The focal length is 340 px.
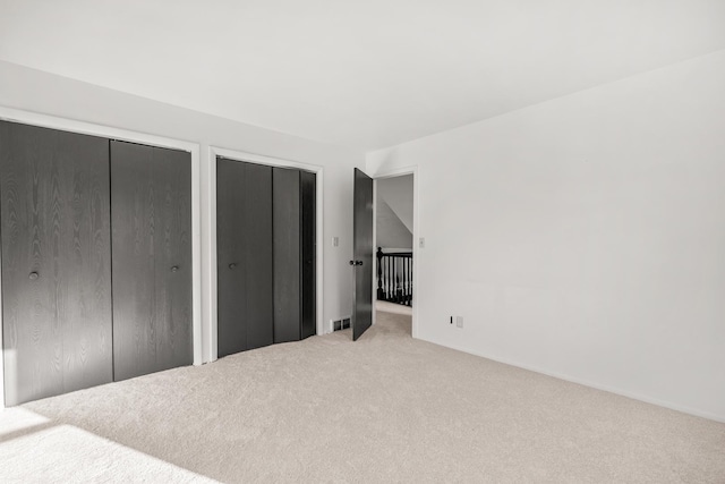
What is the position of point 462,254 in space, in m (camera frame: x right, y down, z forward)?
(1.04, 0.13, 3.52)

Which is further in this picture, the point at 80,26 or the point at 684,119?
the point at 684,119

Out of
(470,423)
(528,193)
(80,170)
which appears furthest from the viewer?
(528,193)

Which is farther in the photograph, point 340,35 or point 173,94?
point 173,94

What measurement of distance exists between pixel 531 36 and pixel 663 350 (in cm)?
225

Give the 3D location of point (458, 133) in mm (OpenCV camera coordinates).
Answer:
(995, -1131, 3537)

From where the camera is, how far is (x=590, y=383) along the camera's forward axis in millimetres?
2652

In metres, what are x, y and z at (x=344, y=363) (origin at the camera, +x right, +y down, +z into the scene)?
(-0.16, 1.11, 3.11)

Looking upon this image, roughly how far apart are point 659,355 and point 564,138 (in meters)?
1.74

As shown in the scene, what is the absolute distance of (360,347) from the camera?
11.7 ft

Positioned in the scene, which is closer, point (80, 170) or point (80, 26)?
point (80, 26)

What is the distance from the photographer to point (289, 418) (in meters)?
2.16

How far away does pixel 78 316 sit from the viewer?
2537 mm

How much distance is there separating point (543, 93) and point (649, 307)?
70.0 inches

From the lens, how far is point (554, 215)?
2859 mm

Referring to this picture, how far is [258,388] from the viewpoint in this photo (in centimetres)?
259

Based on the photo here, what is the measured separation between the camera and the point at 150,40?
77.7 inches

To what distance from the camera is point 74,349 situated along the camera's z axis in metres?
2.52

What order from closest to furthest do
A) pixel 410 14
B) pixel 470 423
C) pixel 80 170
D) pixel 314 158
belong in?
pixel 410 14, pixel 470 423, pixel 80 170, pixel 314 158

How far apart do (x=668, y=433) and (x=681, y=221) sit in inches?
52.5

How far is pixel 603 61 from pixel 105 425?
12.8 feet

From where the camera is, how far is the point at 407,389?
2584 mm

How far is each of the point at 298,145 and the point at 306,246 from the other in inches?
44.6
